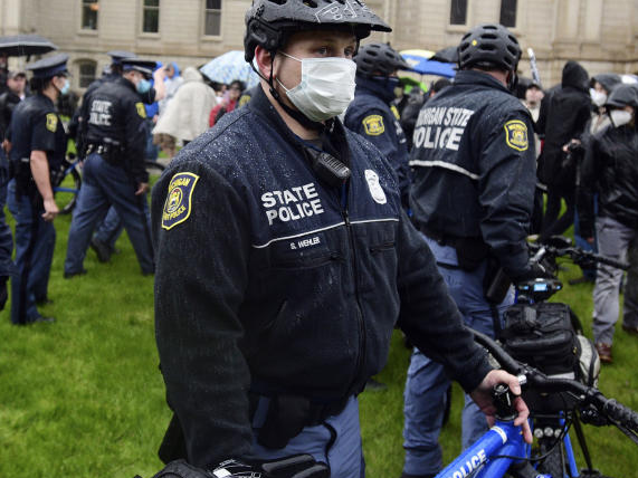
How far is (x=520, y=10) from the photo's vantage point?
36305 mm

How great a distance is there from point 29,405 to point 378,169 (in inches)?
150

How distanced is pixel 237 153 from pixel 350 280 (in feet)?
1.57

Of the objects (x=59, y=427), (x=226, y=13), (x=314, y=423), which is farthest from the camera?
(x=226, y=13)

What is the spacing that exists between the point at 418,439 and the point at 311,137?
2701 millimetres

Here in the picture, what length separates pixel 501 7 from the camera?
1432 inches

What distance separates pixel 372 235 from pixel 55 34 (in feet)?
143

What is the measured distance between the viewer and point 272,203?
218 centimetres

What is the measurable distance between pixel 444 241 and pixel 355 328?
236 centimetres

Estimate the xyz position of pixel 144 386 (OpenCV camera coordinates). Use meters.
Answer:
(-1.29, 1.09, 5.94)

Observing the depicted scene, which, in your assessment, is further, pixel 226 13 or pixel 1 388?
pixel 226 13

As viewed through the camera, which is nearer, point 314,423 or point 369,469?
point 314,423

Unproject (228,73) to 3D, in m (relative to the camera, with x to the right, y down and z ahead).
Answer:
(-1.84, -3.38, 16.48)

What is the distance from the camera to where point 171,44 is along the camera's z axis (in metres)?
42.6

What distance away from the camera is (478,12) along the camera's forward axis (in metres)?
35.8

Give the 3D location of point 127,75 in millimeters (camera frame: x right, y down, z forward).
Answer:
(-2227, -1911, 9344)

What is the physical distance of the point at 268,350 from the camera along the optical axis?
226cm

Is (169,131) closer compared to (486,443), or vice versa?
(486,443)

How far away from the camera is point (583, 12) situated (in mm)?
35505

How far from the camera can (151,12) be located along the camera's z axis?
141ft

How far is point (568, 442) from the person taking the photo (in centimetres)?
376

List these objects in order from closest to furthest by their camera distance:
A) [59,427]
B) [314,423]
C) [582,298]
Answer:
[314,423] < [59,427] < [582,298]

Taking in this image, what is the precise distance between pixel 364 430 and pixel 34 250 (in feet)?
11.9
